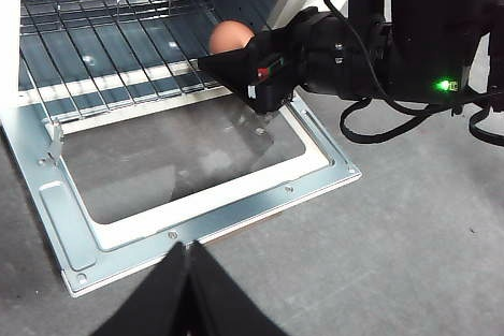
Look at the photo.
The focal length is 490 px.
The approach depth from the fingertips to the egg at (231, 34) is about 37.3 cm.
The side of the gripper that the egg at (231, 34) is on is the right.
